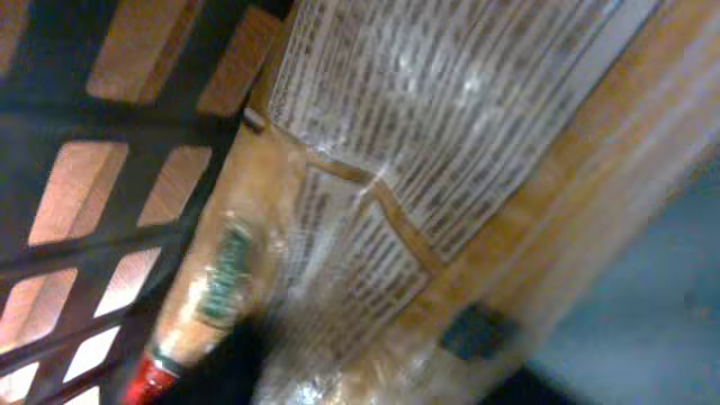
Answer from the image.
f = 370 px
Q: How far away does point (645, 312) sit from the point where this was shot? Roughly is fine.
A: The camera is 9 centimetres from point (645, 312).
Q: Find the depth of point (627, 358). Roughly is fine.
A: Around 9 centimetres.
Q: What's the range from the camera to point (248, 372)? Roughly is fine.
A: Its depth is about 8 centimetres.
